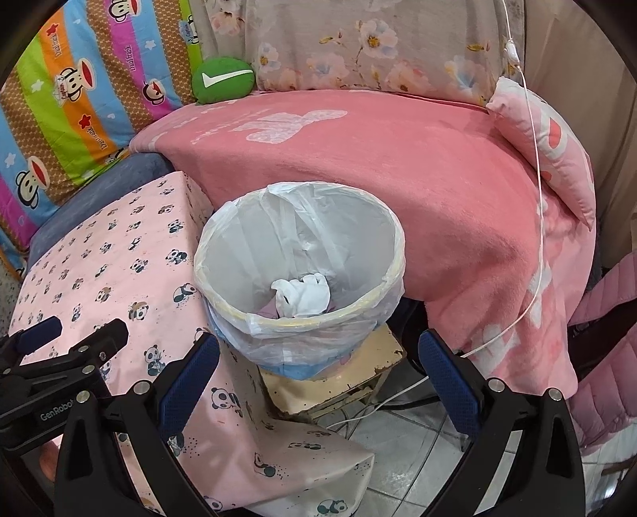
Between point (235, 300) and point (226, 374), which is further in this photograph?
point (235, 300)

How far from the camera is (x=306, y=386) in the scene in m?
0.396

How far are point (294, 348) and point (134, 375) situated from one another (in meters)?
0.175

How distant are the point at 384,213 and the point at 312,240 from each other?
14.6 cm

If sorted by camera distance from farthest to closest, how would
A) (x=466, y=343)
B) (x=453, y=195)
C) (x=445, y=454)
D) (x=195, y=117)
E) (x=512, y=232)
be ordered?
(x=195, y=117)
(x=445, y=454)
(x=466, y=343)
(x=453, y=195)
(x=512, y=232)

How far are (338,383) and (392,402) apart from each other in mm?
524

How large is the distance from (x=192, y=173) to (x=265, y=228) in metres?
0.411

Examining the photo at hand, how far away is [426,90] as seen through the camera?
0.649 meters

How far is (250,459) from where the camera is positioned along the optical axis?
14.4cm

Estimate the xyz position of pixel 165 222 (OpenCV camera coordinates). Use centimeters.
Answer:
(-25.8, -7.5, 34.9)

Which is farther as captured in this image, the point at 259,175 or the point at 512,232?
the point at 259,175

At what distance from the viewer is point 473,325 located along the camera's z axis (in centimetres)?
30.8

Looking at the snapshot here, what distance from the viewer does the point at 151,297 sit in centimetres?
24.6

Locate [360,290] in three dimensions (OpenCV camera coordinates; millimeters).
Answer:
(71, 39, 433)

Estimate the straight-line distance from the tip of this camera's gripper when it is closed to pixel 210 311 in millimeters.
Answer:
168

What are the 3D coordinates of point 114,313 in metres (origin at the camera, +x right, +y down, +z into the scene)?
(-0.263, 0.059, 0.231)

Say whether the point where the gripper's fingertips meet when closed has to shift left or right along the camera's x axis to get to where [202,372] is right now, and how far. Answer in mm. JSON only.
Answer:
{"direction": "left", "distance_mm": 51}

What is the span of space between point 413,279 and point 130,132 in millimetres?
1314

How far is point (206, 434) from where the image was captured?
14.9 cm

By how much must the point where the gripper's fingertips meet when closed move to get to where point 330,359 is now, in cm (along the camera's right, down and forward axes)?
(1.1, 7.0, 14.3)

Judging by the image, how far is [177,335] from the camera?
0.695 feet

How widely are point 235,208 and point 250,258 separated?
0.088m

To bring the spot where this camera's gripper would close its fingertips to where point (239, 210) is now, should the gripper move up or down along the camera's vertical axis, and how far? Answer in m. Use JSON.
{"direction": "up", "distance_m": 0.118}

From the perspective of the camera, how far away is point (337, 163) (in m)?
0.350

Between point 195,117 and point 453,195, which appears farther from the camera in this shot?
point 195,117

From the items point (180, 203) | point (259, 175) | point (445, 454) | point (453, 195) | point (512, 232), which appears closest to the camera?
point (512, 232)

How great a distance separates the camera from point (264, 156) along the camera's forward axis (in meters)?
0.407
